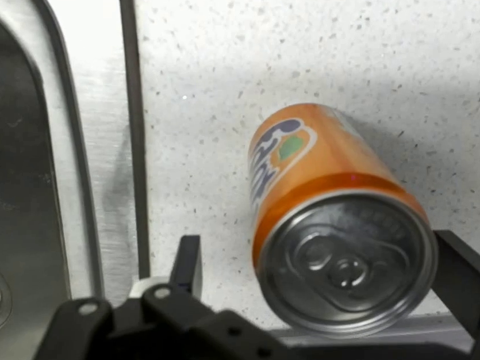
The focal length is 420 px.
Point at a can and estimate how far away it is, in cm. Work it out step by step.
Pixel: (345, 249)
Endpoints: (255, 223), (426, 216)
Span in the image = √((426 - 255)² + (223 - 216)²) = 171 px
True span ≈ 5.0 cm
Distance from the camera = focal length · true span / span in the image = 420 · 5.0 / 171 = 12.3 cm
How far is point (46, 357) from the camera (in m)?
0.089
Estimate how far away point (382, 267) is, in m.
0.127
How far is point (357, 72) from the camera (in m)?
0.202
